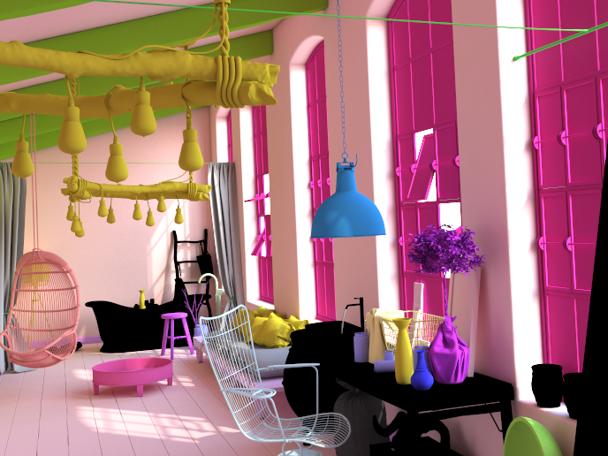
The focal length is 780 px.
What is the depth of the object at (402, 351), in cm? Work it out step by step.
Endpoints: (401, 317), (405, 385)
Physical span: about 40.8 cm
Span in pixels = sqrt((405 - 401)^2 + (385 - 317)^2) = 68 px
Distance from the camera = focal length * physical span / span in pixels = 780 * 40.8 / 68 = 468.0 cm
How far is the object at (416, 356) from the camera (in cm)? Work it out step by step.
Endpoints: (416, 345), (417, 370)
Physical span: about 15.4 cm
Span in pixels = sqrt((417 - 416)^2 + (370 - 345)^2) = 25 px
Distance from the camera = focal length * physical span / span in pixels = 780 * 15.4 / 25 = 480.5 cm
